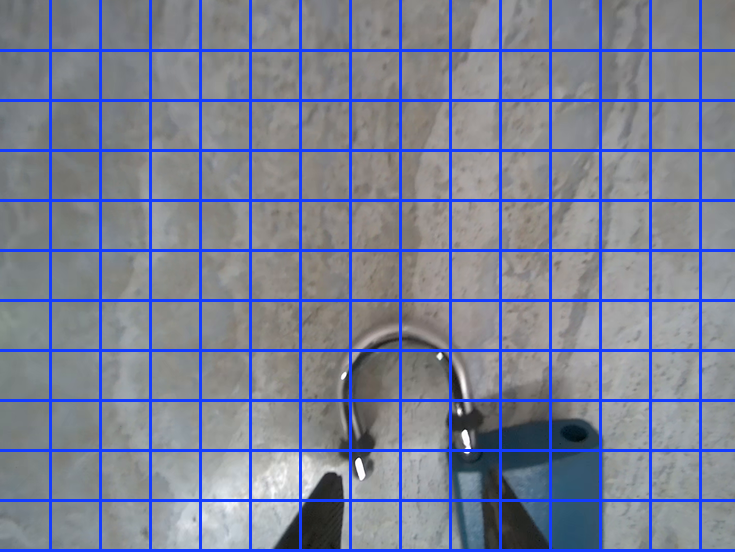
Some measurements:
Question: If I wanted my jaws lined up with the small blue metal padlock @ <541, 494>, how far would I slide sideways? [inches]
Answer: 1.6 inches right

